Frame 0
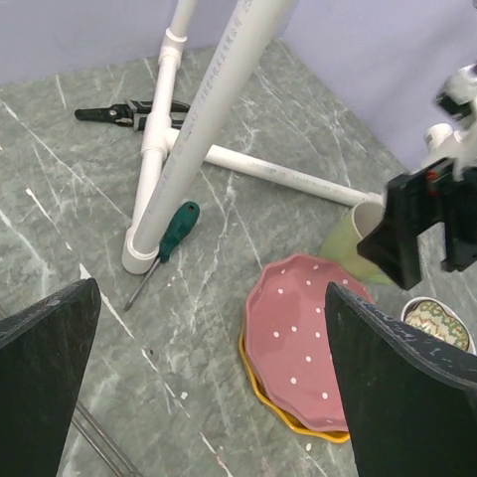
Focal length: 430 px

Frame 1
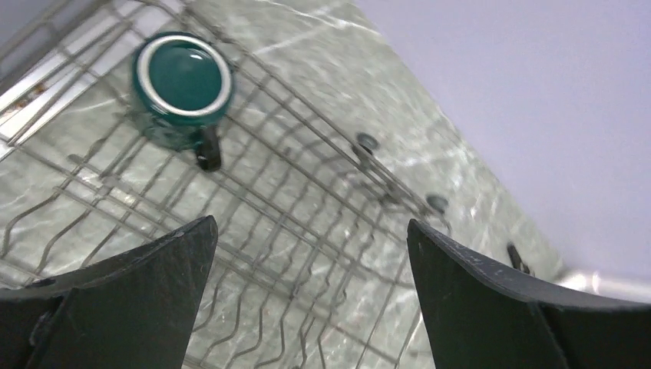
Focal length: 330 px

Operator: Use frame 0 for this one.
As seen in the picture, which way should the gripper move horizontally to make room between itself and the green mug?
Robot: left
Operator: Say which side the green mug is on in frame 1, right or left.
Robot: left
